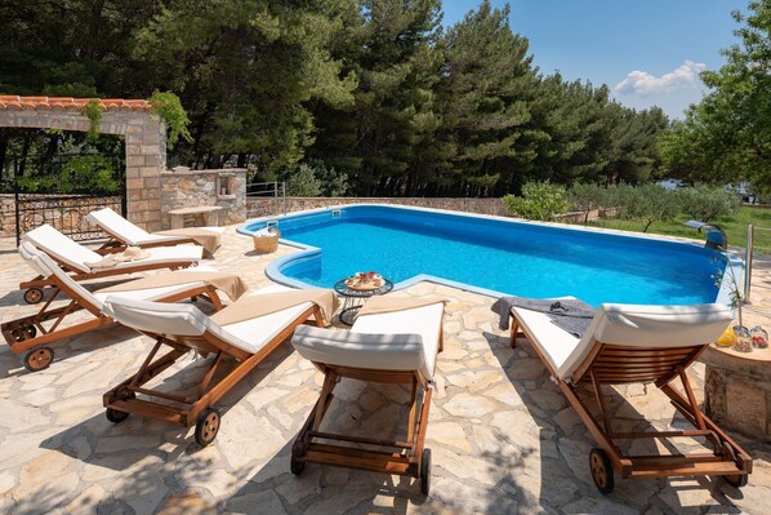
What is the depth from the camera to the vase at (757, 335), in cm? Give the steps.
Edge pixels: (759, 325), (759, 348)
Real size across the line of sight ≈ 17.0 cm
Size in pixels = 348 - 325 = 23 px
Focal length ≈ 440 px
Distance = focal length · real size / size in pixels = 440 · 17.0 / 23 = 325.2 cm
